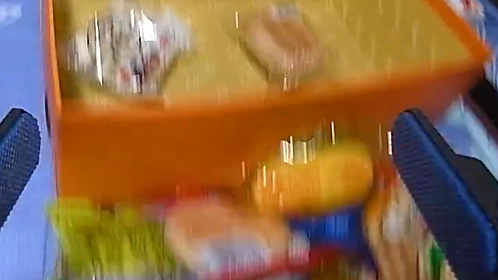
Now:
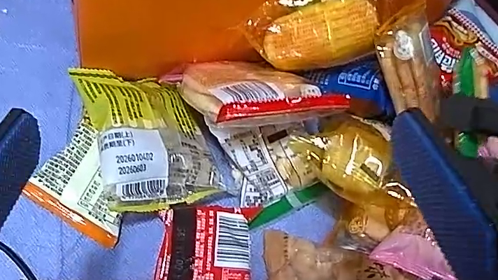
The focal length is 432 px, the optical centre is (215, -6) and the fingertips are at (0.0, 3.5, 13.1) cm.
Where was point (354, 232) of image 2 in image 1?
out of view
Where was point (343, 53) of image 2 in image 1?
[334, 204]
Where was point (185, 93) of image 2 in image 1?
[167, 238]
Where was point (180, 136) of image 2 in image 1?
out of view
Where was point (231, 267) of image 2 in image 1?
out of view
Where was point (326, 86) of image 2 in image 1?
[312, 232]
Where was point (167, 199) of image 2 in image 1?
out of view
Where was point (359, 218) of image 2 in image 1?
out of view
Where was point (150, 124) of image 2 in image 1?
[130, 270]
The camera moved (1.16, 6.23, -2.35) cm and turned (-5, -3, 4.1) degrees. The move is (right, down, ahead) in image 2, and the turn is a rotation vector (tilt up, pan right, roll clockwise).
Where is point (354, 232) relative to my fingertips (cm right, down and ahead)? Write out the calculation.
In image 1: out of view, so can't triangulate
Depth ≈ 21.2 cm
Right of the camera ≈ 8.0 cm
Down from the camera ≈ 13.7 cm
Offset = (right, down, depth) - fingertips = (8.0, 13.7, 21.2) - (0.0, 3.5, 13.1) = (8.0, 10.2, 8.1) cm
Between the fingers? no
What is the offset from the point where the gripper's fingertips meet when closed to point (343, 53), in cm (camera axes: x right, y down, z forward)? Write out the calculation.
In image 1: (334, 204)
Lens distortion: too large to triangulate
Depth ≈ 25.8 cm
Right of the camera ≈ 7.9 cm
Down from the camera ≈ 3.7 cm
Offset = (right, down, depth) - fingertips = (7.9, 3.7, 25.8) - (0.0, 3.5, 13.1) = (7.9, 0.2, 12.7) cm
Between the fingers? no
